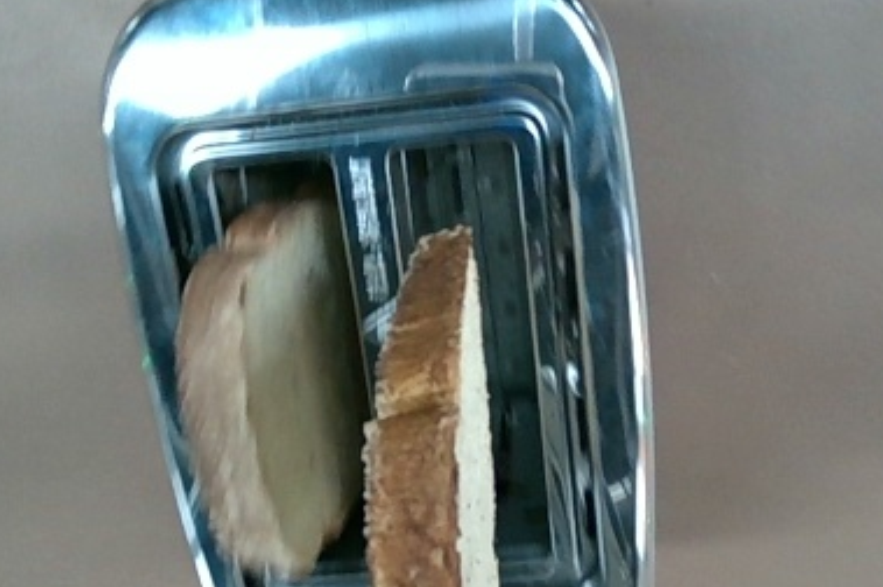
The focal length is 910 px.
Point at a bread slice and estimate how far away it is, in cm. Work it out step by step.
Position in the image: (266, 338)
Edge pixels: (249, 210), (295, 575)
Span in the image = √((295 − 249)² + (575 − 210)²) = 368 px
Physical span ≈ 10.6 cm
Depth = focal length × physical span ÷ span in the image = 910 × 10.6 ÷ 368 = 26.2 cm
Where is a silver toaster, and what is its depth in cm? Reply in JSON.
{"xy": [427, 75], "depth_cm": 24.6}
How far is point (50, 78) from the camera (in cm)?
42.9
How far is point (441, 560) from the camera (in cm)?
14.4
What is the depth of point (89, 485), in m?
0.491
